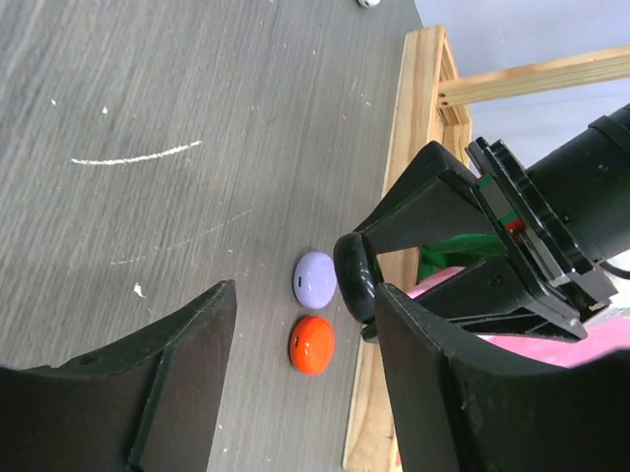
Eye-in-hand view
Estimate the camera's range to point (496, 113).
0.777m
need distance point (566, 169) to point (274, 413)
0.261m
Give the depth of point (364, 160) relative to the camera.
0.438m
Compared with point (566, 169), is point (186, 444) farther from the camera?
No
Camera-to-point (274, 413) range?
0.307m
